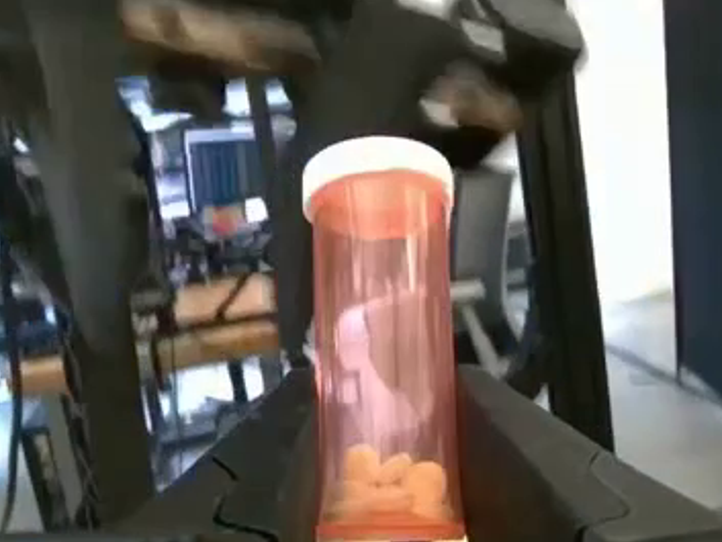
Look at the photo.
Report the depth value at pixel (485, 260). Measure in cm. ~211.0 cm
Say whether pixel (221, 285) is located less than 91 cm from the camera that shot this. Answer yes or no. no
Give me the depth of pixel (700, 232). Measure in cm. ~270.5 cm
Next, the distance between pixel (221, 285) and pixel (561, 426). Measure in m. ~1.952 m
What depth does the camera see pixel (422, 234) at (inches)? ~4.2 in
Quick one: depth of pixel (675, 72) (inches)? ~105.4 in
